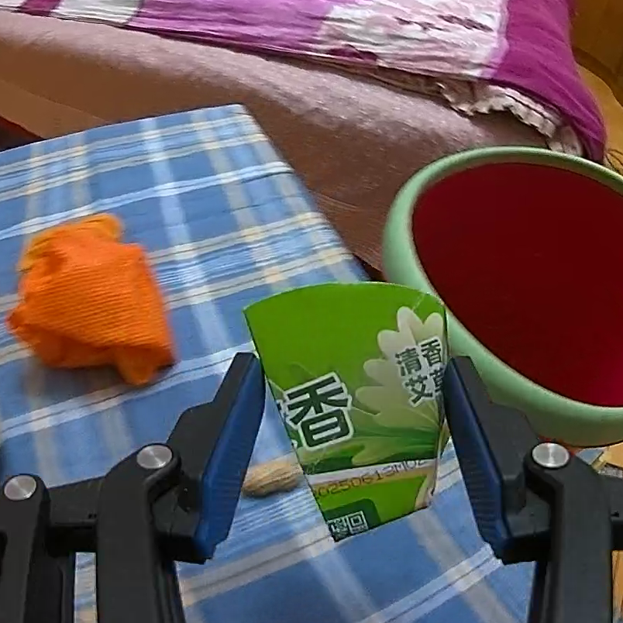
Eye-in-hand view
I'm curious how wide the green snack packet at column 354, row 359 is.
0.04 meters

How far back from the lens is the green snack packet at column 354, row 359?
0.11 meters

